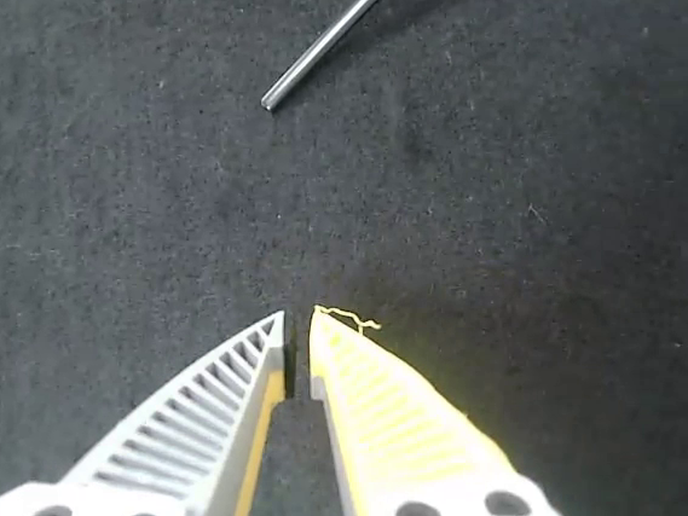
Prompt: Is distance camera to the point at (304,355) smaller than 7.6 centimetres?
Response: No.

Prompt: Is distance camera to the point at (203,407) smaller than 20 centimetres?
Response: Yes.

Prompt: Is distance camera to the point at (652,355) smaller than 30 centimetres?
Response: Yes.

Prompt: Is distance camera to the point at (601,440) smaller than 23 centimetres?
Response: Yes.

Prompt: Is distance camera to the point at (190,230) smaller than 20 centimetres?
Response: Yes.

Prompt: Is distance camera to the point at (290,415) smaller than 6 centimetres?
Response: No.

